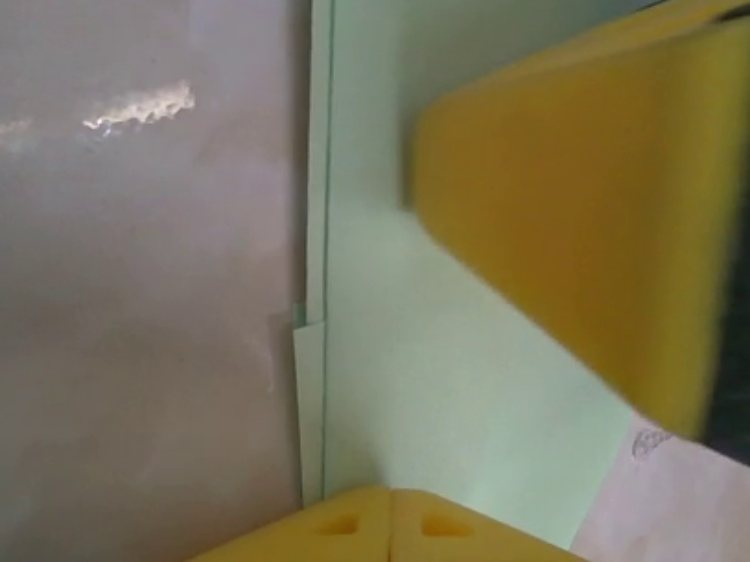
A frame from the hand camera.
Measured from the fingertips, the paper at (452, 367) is 22mm away.
